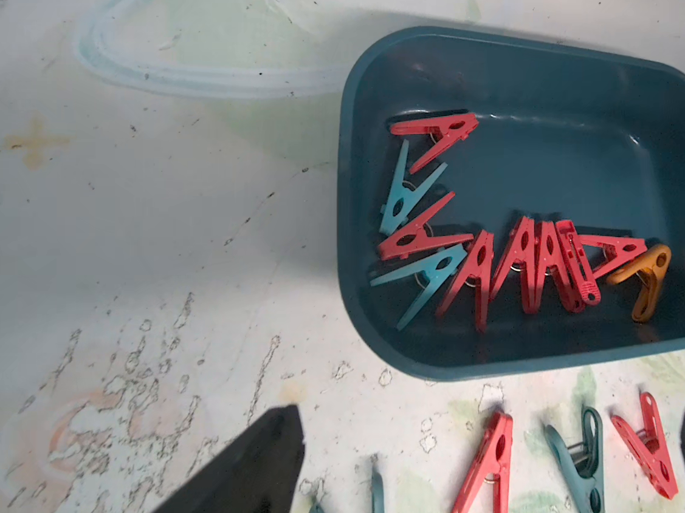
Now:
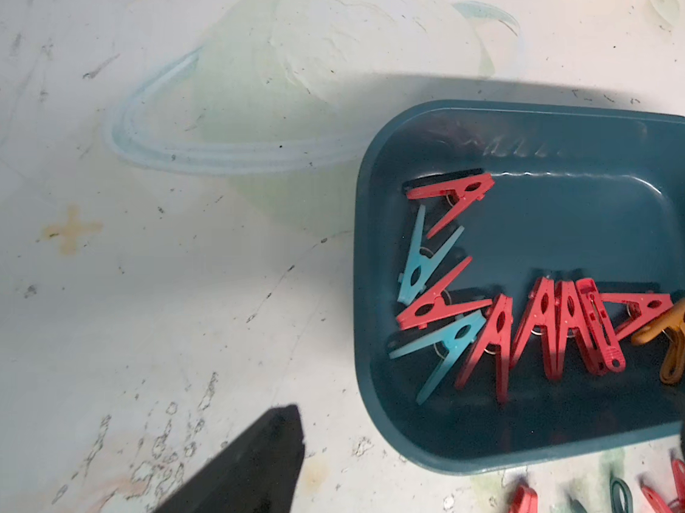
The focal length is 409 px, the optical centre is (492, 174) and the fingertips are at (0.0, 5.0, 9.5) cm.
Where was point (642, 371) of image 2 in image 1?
[615, 308]
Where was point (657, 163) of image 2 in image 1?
[637, 114]
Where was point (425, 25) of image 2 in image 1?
out of view
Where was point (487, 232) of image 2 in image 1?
[470, 170]
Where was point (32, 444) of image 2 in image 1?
out of view
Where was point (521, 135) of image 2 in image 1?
[505, 76]
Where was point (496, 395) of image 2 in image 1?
[476, 323]
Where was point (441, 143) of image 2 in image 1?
[426, 81]
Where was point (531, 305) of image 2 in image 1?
[511, 242]
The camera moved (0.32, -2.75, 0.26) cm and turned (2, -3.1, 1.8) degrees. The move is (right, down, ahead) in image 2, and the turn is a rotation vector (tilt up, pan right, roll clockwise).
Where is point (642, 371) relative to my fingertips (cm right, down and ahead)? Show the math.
Match in image 1: (615, 308)
Lens distortion: small, but non-square pixels can throw off triangulation
Depth ≈ 26.6 cm
Right of the camera ≈ 9.8 cm
Down from the camera ≈ 12.0 cm
Offset = (right, down, depth) - fingertips = (9.8, 12.0, 26.6) - (0.0, 5.0, 9.5) = (9.8, 7.0, 17.1) cm
Would closing now pinch that exact spot? no
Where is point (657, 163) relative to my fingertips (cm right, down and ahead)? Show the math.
Match in image 1: (637, 114)
Lens distortion: small, but non-square pixels can throw off triangulation
Depth ≈ 29.3 cm
Right of the camera = (x - centre x) · depth / focal length = (657 - 492) · 29.3 / 409 = 11.8 cm
Down from the camera = (y - centre y) · depth / focal length = (163 - 174) · 29.3 / 409 = -0.8 cm
Offset = (right, down, depth) - fingertips = (11.8, -0.8, 29.3) - (0.0, 5.0, 9.5) = (11.8, -5.8, 19.8) cm
Would closing now pinch that exact spot? no
